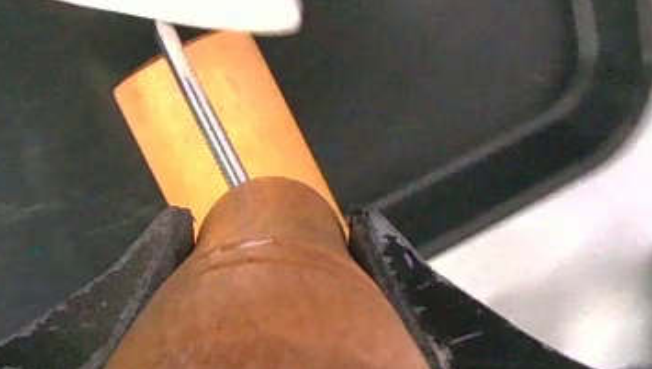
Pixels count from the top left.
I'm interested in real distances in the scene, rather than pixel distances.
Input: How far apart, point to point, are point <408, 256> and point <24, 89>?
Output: 150 mm
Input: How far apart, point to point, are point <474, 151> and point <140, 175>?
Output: 128 mm
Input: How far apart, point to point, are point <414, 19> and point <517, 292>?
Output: 132 mm
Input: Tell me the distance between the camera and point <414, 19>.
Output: 274 mm
